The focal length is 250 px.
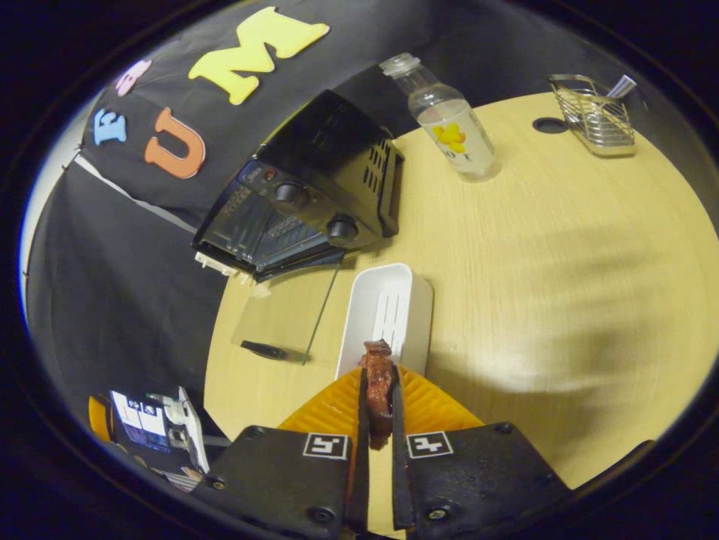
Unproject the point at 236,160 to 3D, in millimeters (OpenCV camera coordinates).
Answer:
(-407, -407, 632)

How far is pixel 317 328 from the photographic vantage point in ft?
1.007

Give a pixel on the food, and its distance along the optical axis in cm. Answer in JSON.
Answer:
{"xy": [378, 390], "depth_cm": 10.5}

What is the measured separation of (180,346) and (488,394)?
133.1 cm

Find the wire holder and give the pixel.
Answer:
[594,116]

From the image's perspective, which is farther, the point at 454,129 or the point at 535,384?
the point at 454,129

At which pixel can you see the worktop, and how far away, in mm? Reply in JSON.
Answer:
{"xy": [568, 300], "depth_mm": 132}

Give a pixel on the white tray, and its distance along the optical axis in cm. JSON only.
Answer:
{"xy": [388, 315], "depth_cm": 22.7}

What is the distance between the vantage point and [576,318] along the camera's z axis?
4.77 inches

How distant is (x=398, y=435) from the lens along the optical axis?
67 millimetres

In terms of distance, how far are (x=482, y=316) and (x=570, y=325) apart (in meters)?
0.079

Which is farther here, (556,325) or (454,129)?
(454,129)

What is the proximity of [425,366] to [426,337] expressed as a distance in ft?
0.093

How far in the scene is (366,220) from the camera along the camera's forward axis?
0.243 metres

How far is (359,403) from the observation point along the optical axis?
0.308 feet

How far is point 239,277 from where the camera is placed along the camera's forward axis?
74.2cm

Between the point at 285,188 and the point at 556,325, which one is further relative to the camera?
the point at 285,188

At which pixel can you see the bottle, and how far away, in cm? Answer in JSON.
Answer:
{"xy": [451, 120], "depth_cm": 17.8}

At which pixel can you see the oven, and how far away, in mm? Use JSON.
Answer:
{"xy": [313, 203], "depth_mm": 221}

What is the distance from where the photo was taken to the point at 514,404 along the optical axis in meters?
0.121

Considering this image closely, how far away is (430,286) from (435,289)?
0.050ft

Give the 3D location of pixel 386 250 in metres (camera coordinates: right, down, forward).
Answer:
(0.034, -0.027, 0.296)

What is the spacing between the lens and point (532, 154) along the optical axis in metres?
0.208
